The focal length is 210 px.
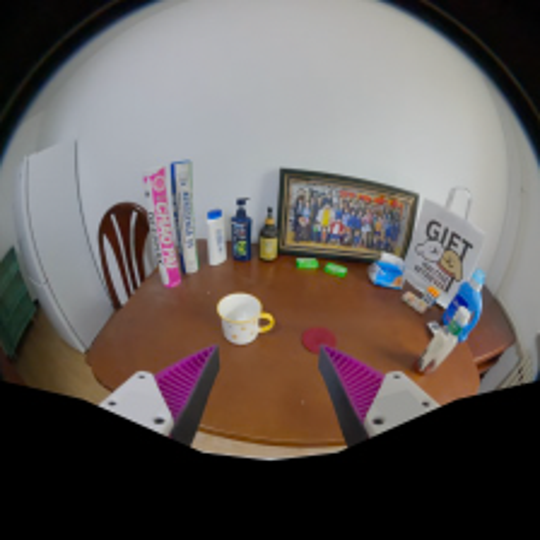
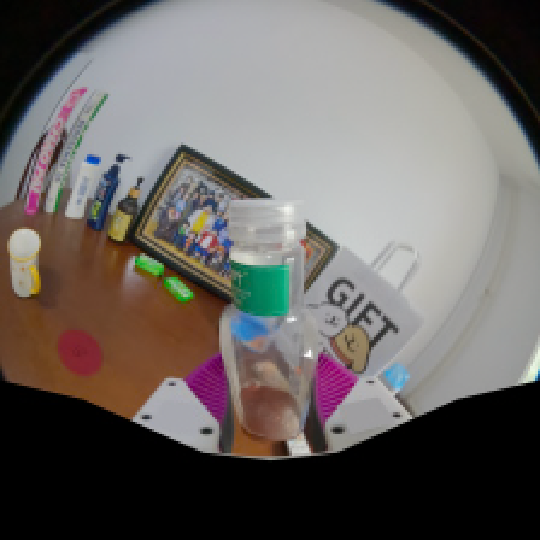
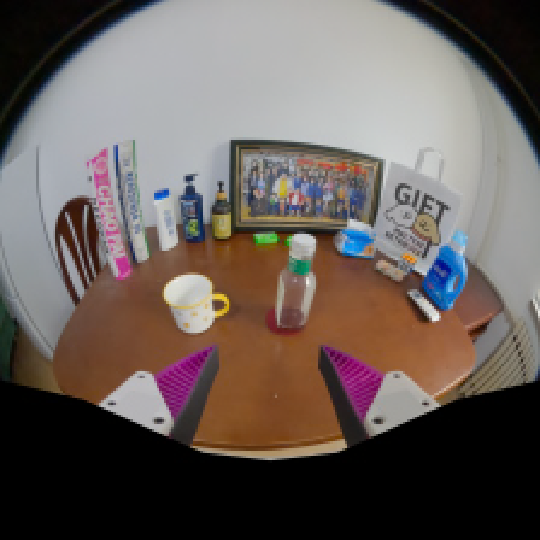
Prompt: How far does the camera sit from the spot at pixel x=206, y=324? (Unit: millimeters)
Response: 402 millimetres

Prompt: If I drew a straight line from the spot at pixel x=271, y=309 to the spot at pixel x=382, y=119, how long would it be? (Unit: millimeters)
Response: 894 millimetres

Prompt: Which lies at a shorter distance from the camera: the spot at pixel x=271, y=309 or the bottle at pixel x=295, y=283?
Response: the bottle at pixel x=295, y=283

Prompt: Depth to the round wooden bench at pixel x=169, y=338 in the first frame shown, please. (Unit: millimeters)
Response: 468 millimetres

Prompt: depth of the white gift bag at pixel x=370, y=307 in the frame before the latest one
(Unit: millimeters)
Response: 457 millimetres

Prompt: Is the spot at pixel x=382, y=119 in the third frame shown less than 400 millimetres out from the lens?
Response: no

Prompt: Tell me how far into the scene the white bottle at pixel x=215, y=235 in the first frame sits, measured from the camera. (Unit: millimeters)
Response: 714 millimetres

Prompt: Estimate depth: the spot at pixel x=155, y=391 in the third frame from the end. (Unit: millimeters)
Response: 75 millimetres

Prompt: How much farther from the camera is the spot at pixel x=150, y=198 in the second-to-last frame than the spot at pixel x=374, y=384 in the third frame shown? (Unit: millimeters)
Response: 444 millimetres

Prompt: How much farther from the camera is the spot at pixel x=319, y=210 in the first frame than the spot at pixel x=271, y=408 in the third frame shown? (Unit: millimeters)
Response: 497 millimetres

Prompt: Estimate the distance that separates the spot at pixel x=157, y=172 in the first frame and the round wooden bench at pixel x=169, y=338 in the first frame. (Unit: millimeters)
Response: 430 millimetres

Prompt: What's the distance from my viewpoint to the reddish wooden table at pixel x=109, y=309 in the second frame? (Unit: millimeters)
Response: 316 millimetres

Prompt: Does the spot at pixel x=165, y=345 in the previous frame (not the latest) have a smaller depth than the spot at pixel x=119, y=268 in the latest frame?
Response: yes

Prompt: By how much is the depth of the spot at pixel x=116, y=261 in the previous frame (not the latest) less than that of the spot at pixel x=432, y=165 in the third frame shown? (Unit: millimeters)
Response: 284 millimetres

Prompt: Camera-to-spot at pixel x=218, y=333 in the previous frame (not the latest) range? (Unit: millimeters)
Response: 494 millimetres

